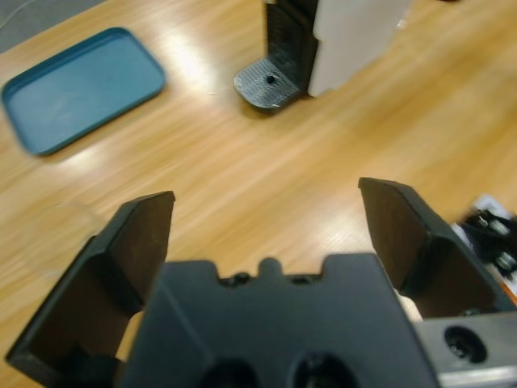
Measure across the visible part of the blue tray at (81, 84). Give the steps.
True span ≈ 24.0 cm
Edge pixels: (13, 126), (148, 51)
Span in the image = √((148 − 13)² + (126 − 51)²) = 154 px
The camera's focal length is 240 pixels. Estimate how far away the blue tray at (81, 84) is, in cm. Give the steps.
Distance = focal length × true span ÷ span in the image = 240 × 24.0 ÷ 154 = 37.4 cm
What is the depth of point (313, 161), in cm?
35.7
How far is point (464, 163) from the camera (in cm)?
36.4
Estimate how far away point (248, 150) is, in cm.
35.9
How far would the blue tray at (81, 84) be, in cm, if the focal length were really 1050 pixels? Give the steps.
Distance = focal length × true span ÷ span in the image = 1050 × 24.0 ÷ 154 = 163.6 cm
